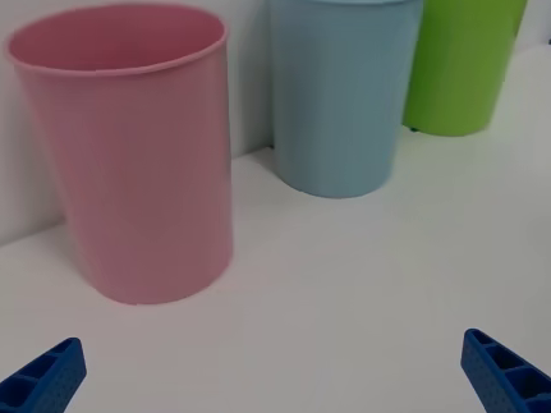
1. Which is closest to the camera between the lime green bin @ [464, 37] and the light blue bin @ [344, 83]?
the light blue bin
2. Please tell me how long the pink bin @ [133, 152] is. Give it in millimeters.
267 mm
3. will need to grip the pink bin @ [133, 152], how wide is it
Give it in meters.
0.142 m
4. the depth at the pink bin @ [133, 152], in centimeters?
35.8 cm
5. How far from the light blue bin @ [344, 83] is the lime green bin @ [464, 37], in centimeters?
22.3 cm
